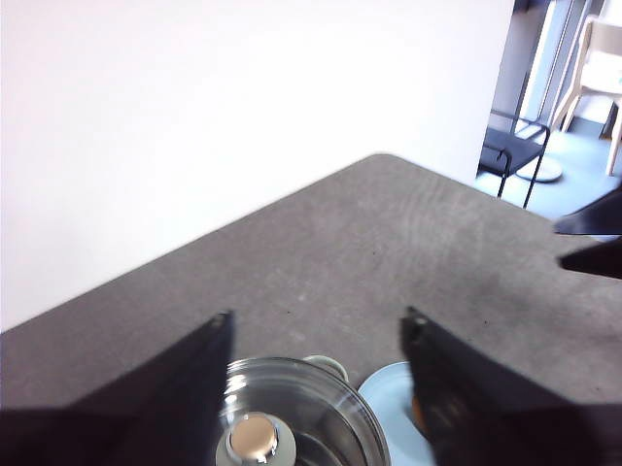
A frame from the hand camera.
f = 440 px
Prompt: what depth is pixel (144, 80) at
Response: About 70.1 cm from the camera.

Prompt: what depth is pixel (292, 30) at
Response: About 86.2 cm from the camera.

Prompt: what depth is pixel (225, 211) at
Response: About 95.4 cm from the camera.

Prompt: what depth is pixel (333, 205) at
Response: About 103.3 cm from the camera.

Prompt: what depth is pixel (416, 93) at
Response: About 127.4 cm from the camera.

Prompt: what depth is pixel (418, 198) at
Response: About 105.6 cm from the camera.

